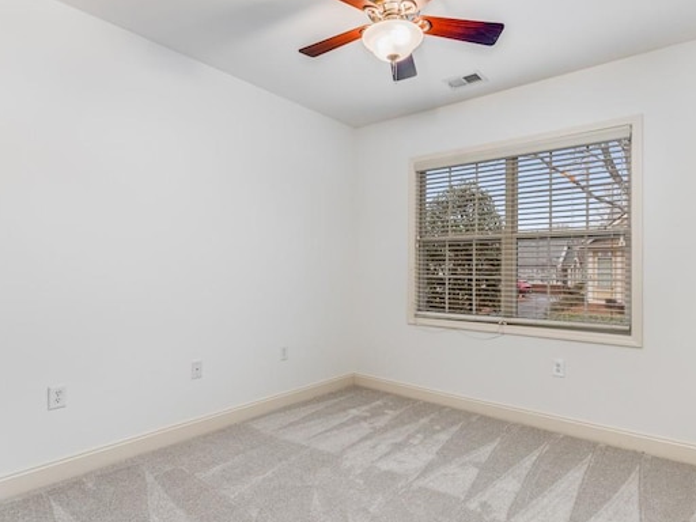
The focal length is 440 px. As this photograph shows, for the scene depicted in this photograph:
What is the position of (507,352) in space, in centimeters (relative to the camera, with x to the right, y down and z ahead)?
(124, 71, 332)

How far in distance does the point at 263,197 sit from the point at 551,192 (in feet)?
7.28

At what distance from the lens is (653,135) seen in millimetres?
2664

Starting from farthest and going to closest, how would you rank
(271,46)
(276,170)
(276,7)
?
(276,170) > (271,46) > (276,7)

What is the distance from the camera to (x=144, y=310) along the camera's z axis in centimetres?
284

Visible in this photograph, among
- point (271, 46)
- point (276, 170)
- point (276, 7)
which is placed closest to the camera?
point (276, 7)

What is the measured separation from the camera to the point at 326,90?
11.4 feet

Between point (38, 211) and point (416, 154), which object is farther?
point (416, 154)

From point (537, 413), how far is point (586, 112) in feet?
7.17

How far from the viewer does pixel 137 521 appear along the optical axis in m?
2.06

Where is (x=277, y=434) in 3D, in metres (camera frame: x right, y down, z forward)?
(-0.48, 1.20, 3.08)

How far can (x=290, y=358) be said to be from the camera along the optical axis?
375 cm

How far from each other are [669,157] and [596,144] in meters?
0.47

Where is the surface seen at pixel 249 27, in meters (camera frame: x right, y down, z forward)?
(-0.58, -1.38, 2.63)

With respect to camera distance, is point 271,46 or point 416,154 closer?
point 271,46

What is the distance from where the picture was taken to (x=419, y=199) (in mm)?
3941

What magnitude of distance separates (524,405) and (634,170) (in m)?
1.82

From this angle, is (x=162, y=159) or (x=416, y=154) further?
(x=416, y=154)

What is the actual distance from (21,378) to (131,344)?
0.55 meters

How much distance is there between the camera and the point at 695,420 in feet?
8.27

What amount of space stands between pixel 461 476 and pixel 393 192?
2499mm

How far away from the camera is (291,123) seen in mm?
3764

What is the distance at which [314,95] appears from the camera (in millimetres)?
3605
